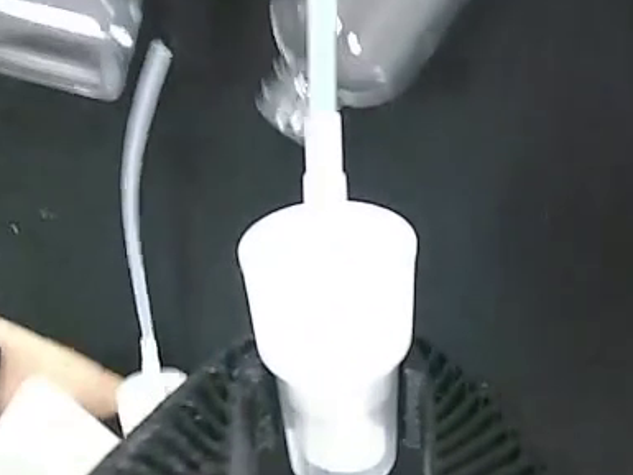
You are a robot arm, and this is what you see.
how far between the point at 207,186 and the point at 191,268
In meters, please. ~0.027m.
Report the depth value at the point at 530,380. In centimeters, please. ~25.6cm.
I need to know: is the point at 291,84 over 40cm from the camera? No.
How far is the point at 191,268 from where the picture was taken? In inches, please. ~9.3in.
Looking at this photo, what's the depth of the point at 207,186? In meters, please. ~0.230m.
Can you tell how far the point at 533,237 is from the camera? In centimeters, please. ~24.1cm.
